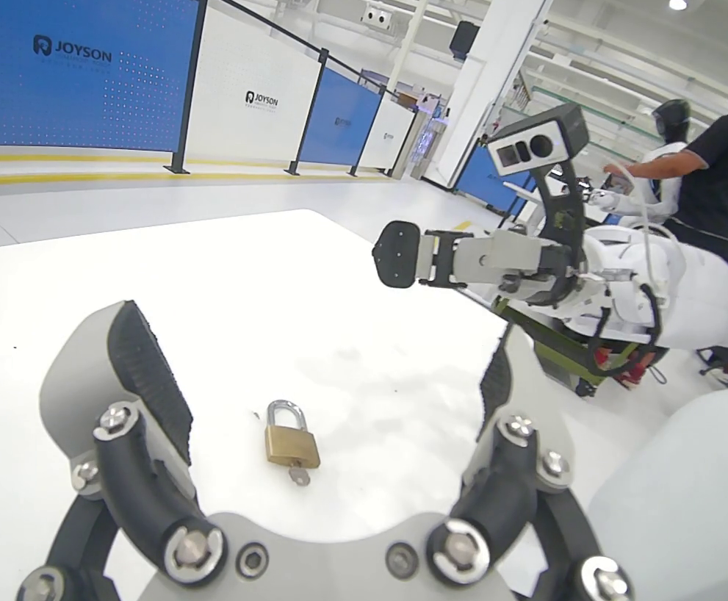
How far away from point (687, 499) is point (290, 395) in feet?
1.052

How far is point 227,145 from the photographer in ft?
9.148

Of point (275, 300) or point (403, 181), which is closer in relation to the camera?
point (275, 300)

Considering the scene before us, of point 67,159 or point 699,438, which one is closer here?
point 699,438

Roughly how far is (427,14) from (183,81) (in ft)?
16.807

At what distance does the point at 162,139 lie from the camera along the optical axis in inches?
88.77

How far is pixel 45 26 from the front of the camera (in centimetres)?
141.4

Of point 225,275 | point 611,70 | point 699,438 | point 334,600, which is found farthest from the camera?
point 611,70

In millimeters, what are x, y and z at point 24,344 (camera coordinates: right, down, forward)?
(-289, 37, 266)

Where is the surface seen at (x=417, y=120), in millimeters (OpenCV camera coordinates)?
(817, -2750, 5455)

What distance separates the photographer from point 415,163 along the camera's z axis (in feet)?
19.406

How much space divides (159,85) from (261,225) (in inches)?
82.47

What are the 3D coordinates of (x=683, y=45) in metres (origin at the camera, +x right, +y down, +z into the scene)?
(4.316, -3.440, 4.636)

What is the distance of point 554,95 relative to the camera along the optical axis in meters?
5.599

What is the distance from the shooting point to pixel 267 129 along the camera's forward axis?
121.93 inches

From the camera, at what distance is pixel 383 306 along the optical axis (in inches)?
23.64

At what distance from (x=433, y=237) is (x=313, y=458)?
0.672 ft

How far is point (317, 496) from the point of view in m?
0.269

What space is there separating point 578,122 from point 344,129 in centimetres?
436.0

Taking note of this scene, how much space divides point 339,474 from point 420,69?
22.749 feet

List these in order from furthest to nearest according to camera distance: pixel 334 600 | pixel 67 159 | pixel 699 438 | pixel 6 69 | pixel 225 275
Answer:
1. pixel 67 159
2. pixel 6 69
3. pixel 225 275
4. pixel 699 438
5. pixel 334 600

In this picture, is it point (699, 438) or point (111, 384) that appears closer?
point (111, 384)

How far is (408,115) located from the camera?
17.454ft
